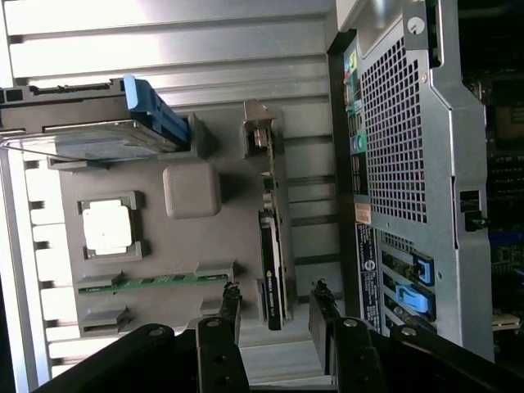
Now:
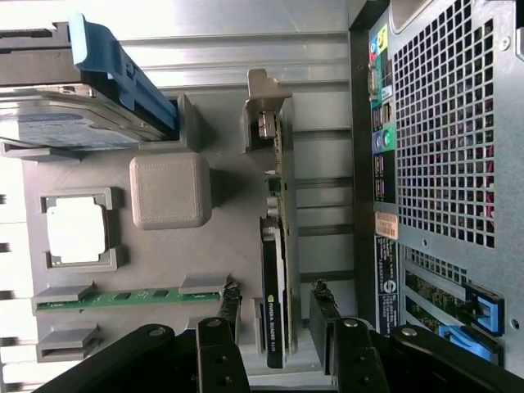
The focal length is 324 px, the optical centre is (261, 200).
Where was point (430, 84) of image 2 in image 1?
[385, 101]
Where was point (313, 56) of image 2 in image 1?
[299, 75]
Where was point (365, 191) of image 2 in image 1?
[346, 186]
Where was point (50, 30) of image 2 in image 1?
[108, 84]
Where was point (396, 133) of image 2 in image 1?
[366, 138]
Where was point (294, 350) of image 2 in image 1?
[290, 319]
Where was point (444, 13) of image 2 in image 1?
[390, 49]
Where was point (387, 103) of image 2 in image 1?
[359, 114]
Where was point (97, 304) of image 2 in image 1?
[127, 287]
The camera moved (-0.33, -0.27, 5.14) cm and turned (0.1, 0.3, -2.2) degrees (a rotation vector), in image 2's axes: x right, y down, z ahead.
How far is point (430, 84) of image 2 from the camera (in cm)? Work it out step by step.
In image 1: (385, 101)
Lens distortion: small
Corrected for the turn = (385, 101) rotated by (-0.1, -0.3, 2.2) degrees = (387, 107)
Parallax in x = 387 − 430 = -43 px
Pixels from centre = 387 − 261 = 126 px
Depth = (focal length × move right − pixels from centre × move ahead) ÷ parallax = (324 × (-0.33) − 126 × 5.14) ÷ (-43) = (-106.92 − 647.64) ÷ (-43) = -754.56 ÷ (-43) = 17.5 cm
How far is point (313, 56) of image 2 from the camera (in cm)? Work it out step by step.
In image 1: (299, 75)
Lens distortion: small
Corrected for the turn = (299, 75) rotated by (-0.1, -0.3, 2.2) degrees = (302, 77)
Parallax in y = 77 − 56 = 21 px
Pixels from centre = 77 − 200 = -123 px
Depth = (focal length × move down − pixels from centre × move ahead) ÷ parallax = (324 × (-0.27) − (-123) × 5.14) ÷ 21 = (-87.48 − (-632.22)) ÷ 21 = 544.74 ÷ 21 = 25.9 cm
